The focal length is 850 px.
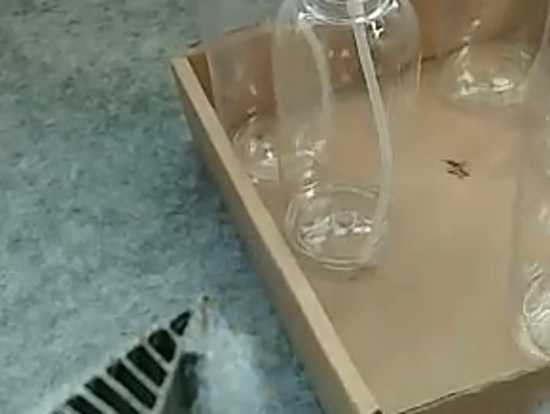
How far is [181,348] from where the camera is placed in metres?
0.12

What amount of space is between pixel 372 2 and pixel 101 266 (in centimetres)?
13.1

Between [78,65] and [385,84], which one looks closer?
[385,84]

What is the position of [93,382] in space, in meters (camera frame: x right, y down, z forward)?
(-0.024, 0.023, 0.111)

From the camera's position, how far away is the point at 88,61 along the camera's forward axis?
36.2cm

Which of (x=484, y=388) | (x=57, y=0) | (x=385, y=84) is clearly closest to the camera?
(x=484, y=388)

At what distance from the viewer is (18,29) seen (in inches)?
14.92

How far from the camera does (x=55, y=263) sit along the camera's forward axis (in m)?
0.29

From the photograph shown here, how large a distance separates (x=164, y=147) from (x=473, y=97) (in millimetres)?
119

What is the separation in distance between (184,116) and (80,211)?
0.194 ft

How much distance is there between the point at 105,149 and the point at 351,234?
103 mm

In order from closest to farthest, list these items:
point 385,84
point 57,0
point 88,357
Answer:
point 385,84 → point 88,357 → point 57,0

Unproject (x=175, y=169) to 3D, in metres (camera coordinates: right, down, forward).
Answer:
(-0.037, -0.014, 0.319)

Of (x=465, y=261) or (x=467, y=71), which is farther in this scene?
(x=467, y=71)

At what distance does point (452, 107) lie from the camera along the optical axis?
12.92 inches

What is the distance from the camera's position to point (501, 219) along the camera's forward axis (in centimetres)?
29.4

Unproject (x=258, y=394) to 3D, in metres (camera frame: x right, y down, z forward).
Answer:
(-0.005, 0.056, 0.257)

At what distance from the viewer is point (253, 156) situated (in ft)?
1.04

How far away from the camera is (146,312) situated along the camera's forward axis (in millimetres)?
278

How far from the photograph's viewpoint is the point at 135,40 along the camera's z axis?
36.9cm

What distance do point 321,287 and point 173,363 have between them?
0.16 metres

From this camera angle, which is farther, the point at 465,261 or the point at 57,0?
the point at 57,0

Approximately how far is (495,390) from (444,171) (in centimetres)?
10.8
